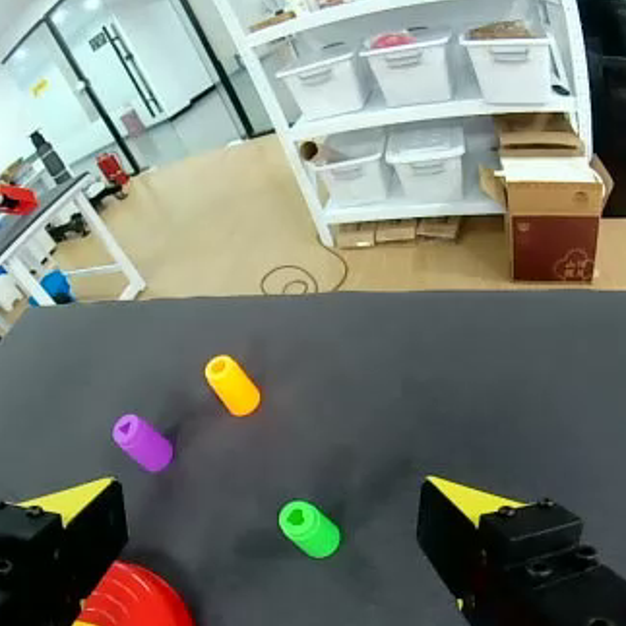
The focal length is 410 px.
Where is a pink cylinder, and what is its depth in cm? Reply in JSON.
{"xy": [150, 450], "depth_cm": 35.3}
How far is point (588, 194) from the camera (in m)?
0.93
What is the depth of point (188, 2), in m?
2.63
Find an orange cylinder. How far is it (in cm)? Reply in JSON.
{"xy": [233, 384], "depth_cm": 35.7}
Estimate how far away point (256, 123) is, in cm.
342.7
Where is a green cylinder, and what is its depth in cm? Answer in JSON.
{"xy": [301, 520], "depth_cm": 24.6}
